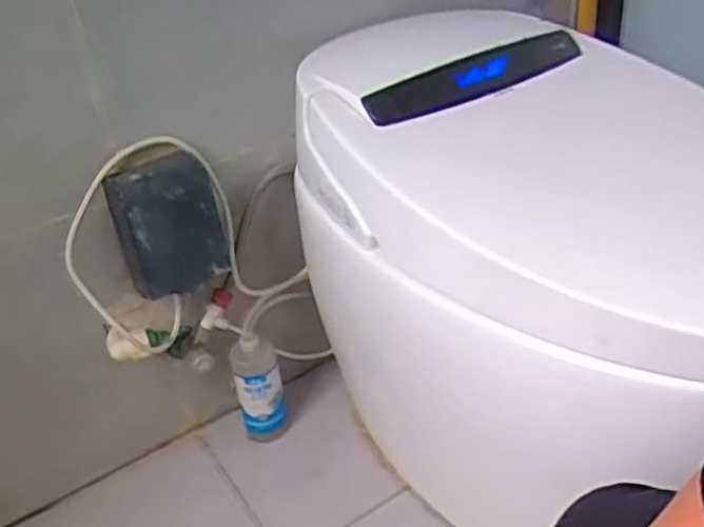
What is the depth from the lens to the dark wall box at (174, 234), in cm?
89.0
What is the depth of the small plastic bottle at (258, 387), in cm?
106.1
